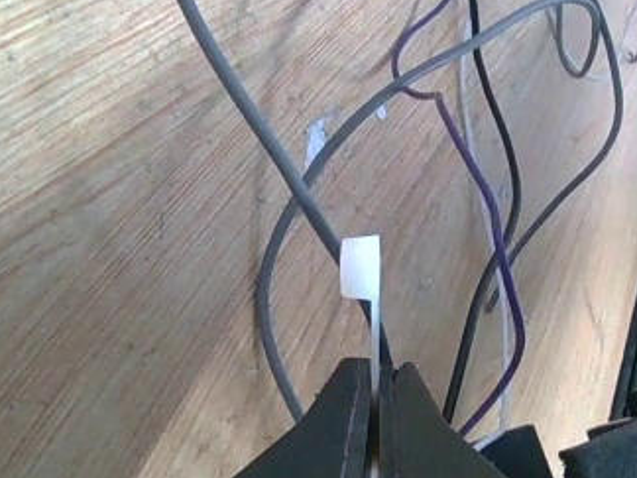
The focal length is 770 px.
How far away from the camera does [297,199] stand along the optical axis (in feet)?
0.59

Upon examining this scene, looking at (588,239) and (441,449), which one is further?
(588,239)

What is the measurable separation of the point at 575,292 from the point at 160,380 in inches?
10.03

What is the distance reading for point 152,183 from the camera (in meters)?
0.15

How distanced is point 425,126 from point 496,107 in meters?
0.06

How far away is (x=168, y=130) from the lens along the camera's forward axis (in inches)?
6.09

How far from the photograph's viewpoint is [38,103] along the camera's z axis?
0.13 m

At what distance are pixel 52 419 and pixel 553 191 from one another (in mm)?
259

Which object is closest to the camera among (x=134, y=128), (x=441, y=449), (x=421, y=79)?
(x=441, y=449)

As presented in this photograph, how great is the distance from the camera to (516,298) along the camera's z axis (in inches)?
11.15

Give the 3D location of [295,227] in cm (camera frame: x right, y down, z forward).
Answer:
(-0.5, -0.3, 18.5)

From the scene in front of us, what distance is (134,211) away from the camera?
146 millimetres

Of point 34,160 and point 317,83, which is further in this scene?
point 317,83

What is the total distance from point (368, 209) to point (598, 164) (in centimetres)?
22.2

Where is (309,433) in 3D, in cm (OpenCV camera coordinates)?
(-0.1, 2.6, 10.2)

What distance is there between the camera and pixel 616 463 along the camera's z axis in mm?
105

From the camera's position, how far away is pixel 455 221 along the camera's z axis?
25.5cm

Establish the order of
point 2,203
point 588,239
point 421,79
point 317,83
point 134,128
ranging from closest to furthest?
point 2,203
point 134,128
point 317,83
point 421,79
point 588,239

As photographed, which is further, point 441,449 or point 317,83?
point 317,83

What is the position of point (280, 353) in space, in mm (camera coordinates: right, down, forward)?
(-9, 26, 177)

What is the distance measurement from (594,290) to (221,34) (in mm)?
270

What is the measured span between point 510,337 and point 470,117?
0.273 ft

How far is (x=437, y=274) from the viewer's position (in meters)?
0.24
